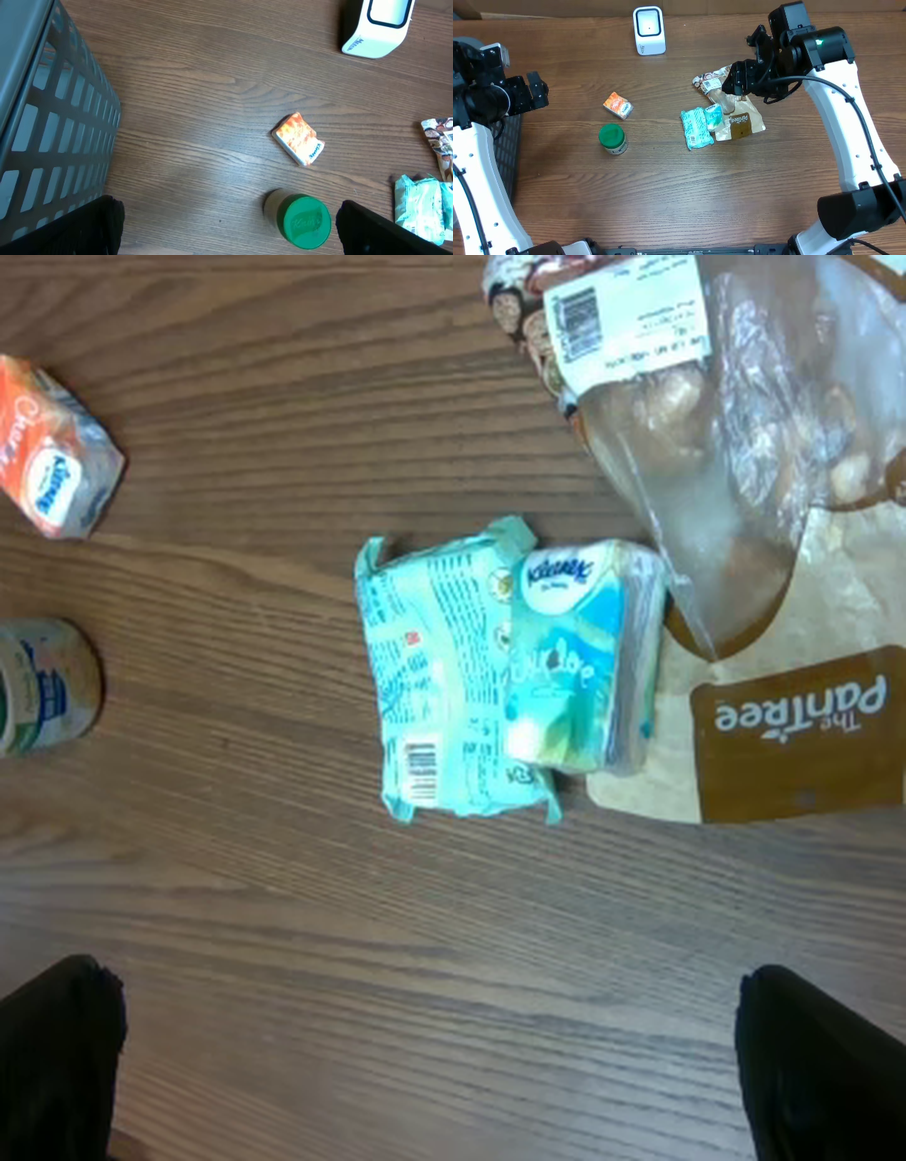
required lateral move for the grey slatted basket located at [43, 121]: left
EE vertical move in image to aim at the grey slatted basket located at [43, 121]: up
